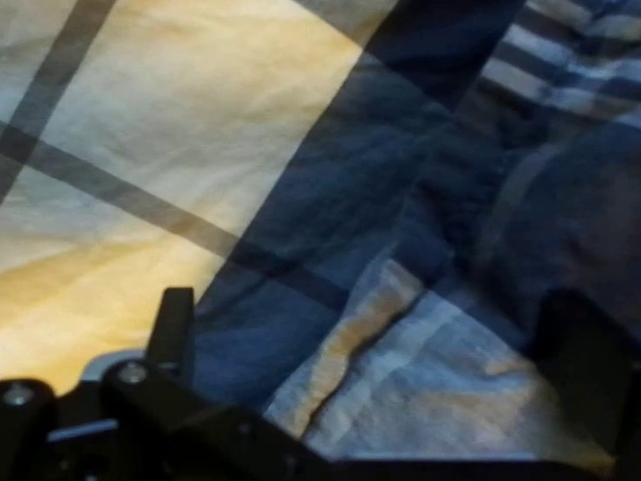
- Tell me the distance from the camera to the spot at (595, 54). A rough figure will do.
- 17cm
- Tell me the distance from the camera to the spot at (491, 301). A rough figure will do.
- 17cm
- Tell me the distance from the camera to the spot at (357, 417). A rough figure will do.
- 18cm
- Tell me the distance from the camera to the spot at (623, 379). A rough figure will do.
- 13cm
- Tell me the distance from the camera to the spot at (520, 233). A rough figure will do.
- 17cm
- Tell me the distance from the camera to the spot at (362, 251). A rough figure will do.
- 24cm
